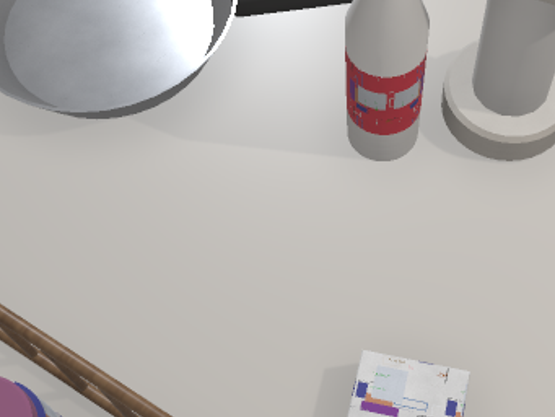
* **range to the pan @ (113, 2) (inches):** 32.9
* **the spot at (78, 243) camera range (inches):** 28.6
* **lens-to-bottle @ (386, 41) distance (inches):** 24.0
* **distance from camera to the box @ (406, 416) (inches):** 23.8
